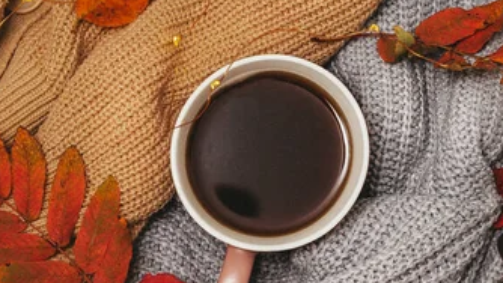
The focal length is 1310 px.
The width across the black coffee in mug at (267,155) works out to 2.9 inches.
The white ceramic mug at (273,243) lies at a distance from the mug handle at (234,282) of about 1.0 inches.
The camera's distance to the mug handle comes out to 23.7 inches.
